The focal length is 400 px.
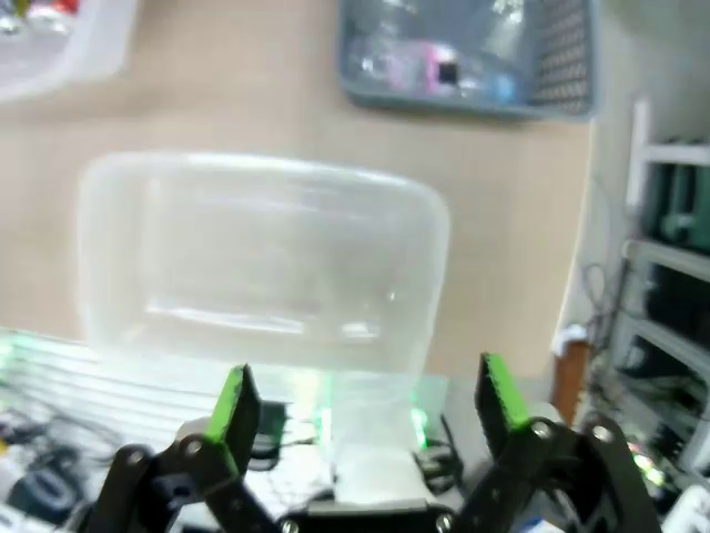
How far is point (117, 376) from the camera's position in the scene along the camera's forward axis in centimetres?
60.3

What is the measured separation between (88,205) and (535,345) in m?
0.565

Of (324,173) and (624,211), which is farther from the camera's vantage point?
(624,211)

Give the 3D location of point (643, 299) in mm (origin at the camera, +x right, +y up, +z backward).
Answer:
(1048, -92, -1201)

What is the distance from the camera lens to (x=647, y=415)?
1091 mm

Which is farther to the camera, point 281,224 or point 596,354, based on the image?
point 596,354

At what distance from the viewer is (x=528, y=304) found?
0.451 meters

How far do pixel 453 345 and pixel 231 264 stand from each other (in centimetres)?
26.6

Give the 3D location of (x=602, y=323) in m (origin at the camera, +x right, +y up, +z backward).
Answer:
(0.941, -0.189, -1.327)

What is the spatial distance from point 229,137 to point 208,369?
0.876ft

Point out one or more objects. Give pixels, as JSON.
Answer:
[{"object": "dark lattice-sided basket", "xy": [467, 56]}]

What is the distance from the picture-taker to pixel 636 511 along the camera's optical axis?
0.207ft

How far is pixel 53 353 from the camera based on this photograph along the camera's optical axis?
58.2cm

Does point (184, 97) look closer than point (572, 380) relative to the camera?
Yes

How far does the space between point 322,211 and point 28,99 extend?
1.351 feet

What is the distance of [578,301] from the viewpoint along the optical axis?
4.252 feet

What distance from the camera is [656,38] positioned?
41.58 inches

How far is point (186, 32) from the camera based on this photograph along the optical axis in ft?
1.154
